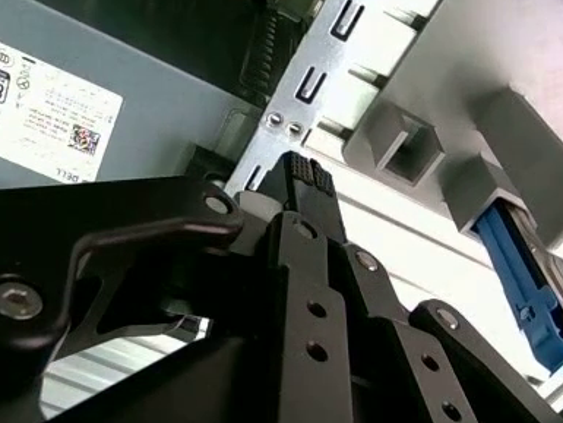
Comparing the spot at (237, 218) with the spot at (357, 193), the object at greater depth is the spot at (357, 193).
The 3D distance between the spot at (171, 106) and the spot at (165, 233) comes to 110mm.
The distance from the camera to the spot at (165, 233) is 100mm.
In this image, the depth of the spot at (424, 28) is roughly 337mm.
